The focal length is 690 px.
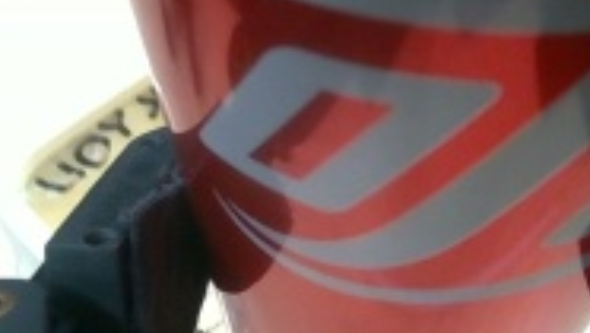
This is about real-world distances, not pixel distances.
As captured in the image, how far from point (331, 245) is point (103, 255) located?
23 millimetres

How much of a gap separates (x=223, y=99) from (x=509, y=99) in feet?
0.075

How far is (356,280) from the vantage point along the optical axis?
6.7 cm

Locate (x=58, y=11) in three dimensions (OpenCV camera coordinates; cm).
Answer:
(-18.8, -12.5, 55.6)

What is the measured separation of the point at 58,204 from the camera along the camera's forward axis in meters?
0.260

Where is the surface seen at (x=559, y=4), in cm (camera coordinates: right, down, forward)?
(1.7, -1.0, 4.2)

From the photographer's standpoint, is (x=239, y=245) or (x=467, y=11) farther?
(x=239, y=245)

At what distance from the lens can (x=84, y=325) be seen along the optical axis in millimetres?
73

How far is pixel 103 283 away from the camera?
72 millimetres

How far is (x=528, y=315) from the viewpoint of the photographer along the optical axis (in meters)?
0.073

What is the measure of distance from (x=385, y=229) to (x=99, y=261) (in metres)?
0.029

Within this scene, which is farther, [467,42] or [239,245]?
[239,245]

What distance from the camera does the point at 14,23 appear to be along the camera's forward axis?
0.545 meters

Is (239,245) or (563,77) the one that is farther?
(239,245)

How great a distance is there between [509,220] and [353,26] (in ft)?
0.079

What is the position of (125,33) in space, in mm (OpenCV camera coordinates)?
(-130, -104, 535)

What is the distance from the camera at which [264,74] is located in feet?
0.170

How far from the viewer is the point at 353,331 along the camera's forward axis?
0.243 feet

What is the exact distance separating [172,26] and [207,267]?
0.150ft

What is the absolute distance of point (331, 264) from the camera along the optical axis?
0.219 feet
